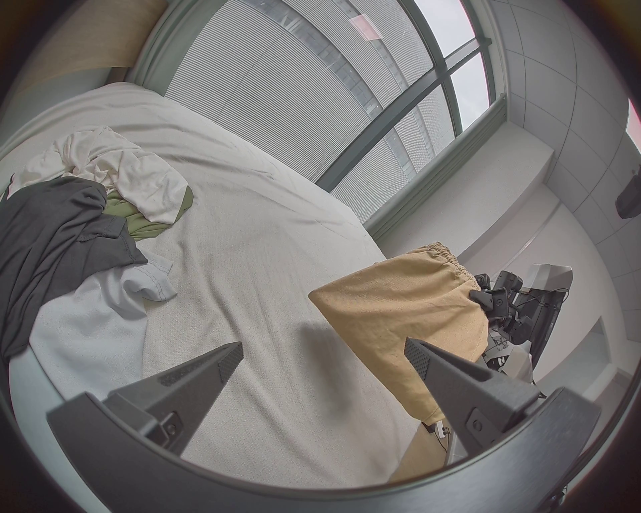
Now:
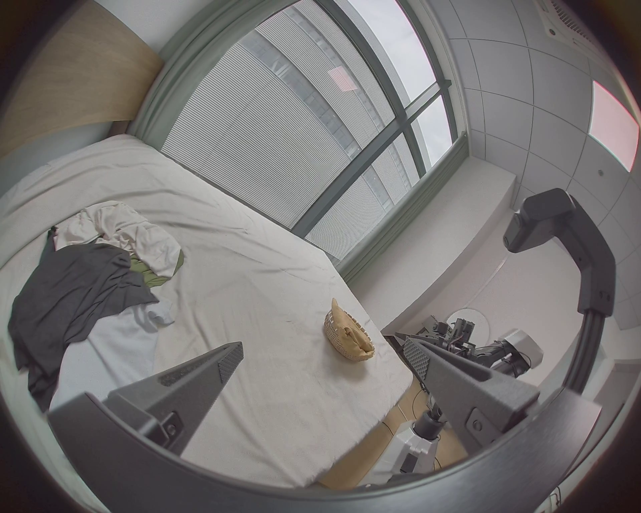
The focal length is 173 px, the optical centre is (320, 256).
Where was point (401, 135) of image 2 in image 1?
[438, 88]
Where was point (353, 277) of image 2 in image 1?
[379, 239]
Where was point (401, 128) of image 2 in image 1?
[440, 79]
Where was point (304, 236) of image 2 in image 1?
[329, 193]
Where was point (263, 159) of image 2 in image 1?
[286, 99]
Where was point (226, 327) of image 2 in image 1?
[260, 296]
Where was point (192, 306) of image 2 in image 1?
[206, 266]
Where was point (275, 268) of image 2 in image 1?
[309, 219]
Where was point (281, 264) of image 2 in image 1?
[315, 216]
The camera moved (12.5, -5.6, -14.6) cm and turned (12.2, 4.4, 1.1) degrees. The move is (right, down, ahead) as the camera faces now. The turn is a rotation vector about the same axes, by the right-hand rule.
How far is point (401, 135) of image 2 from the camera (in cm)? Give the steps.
In image 1: (438, 88)
Lens distortion: too large to triangulate
Depth by eye ≈ 150.8 cm
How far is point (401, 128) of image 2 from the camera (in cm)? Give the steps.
In image 1: (440, 79)
Lens distortion: too large to triangulate
Depth by eye ≈ 136.1 cm
